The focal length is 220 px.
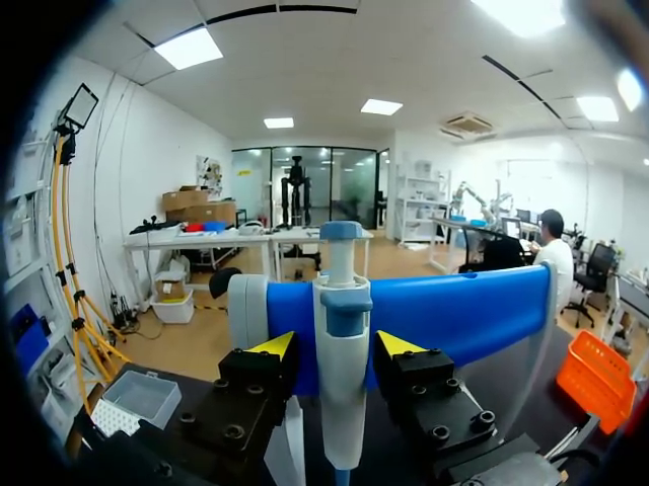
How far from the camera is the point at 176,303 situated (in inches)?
56.18

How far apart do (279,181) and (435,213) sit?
156.47 inches

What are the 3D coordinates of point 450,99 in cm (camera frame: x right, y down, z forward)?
(167.7, -223.8, 219.1)

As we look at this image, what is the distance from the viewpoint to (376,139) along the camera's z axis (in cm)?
515.0

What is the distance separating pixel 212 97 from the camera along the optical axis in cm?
216.4

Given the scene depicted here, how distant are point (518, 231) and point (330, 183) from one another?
15.540 feet

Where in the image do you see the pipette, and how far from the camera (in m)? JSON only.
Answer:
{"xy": [344, 304], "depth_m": 0.077}

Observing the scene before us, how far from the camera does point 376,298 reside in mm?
114

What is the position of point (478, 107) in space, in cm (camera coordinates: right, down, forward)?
(217.0, -221.9, 215.6)

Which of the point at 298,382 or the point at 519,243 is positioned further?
the point at 519,243

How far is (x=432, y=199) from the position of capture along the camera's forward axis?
4373 millimetres

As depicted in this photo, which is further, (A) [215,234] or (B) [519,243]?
(A) [215,234]

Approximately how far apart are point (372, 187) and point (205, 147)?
4347 mm

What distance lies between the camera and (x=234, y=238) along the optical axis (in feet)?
4.828

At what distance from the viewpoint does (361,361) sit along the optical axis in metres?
0.085

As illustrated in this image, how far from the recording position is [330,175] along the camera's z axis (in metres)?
5.486

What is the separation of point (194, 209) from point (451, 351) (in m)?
3.132

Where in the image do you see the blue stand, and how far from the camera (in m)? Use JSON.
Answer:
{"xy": [456, 318], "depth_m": 0.121}

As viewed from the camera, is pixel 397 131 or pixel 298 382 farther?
pixel 397 131
